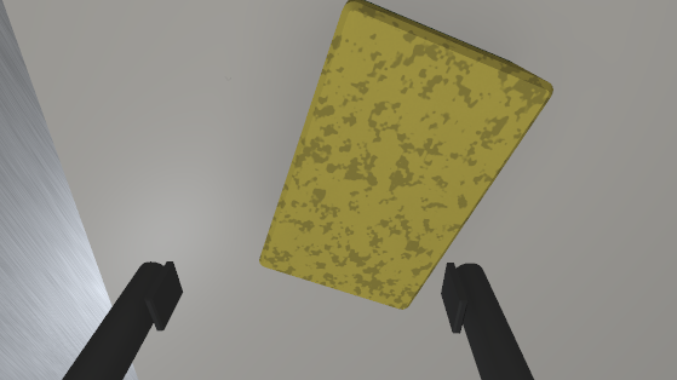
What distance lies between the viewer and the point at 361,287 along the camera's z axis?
15.5 centimetres

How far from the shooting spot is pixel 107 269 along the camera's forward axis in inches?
8.21

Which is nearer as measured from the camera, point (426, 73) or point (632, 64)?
point (426, 73)

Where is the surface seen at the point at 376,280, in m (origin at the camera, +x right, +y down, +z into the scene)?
(0.015, 0.038, 0.152)

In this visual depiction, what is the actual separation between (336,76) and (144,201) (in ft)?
0.416

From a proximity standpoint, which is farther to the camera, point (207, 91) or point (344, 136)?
point (207, 91)

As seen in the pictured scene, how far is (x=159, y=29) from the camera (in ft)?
0.474

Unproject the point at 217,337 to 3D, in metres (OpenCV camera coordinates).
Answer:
(-0.078, 0.094, 0.233)

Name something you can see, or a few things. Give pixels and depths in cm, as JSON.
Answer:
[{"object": "sponge", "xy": [395, 154], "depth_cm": 12.5}]

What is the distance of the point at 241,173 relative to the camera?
0.174m

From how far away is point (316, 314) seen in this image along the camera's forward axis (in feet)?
0.713

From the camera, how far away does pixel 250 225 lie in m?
0.188

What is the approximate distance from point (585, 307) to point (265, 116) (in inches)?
7.81

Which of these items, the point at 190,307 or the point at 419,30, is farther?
the point at 190,307

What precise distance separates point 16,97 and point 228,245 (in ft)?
0.373

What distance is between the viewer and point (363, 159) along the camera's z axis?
0.126m

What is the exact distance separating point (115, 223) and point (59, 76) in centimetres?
7.5

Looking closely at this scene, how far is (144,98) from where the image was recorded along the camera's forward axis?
0.519ft
